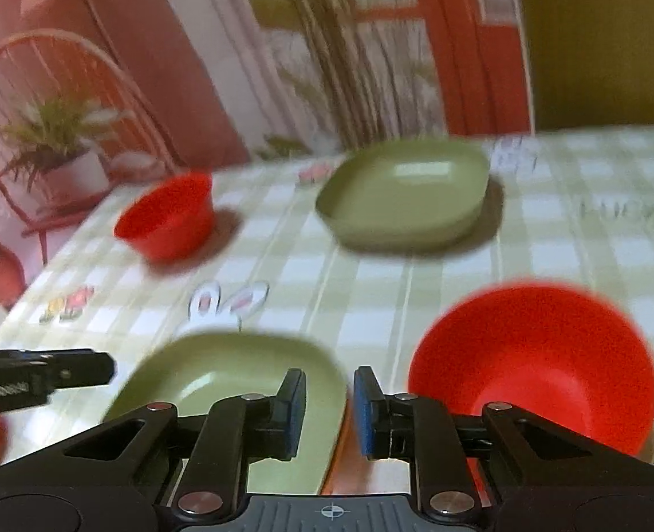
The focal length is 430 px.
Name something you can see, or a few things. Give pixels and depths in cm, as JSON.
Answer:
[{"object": "red bowl", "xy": [536, 364], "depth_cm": 21.6}]

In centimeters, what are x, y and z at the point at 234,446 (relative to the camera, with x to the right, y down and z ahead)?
(-1.7, 3.3, 7.2)

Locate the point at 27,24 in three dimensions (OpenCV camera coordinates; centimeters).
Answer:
(-44.1, -35.9, 44.2)

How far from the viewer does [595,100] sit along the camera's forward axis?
1.386 ft

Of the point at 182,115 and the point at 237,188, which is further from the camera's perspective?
the point at 182,115

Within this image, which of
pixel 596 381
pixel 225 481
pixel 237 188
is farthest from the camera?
pixel 237 188

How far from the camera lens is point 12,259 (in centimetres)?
81.2

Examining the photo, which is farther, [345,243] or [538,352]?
[345,243]

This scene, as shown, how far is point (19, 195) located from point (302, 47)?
0.642m

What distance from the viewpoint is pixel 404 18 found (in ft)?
1.377

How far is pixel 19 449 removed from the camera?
28.2cm

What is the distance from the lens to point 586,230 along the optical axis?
0.966 ft

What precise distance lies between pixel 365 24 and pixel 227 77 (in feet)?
0.648

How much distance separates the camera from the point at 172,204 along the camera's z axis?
470 mm

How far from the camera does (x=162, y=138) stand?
24.16 inches

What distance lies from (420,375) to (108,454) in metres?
0.155

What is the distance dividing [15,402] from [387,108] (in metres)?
0.498

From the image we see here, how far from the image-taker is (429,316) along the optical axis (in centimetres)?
28.1
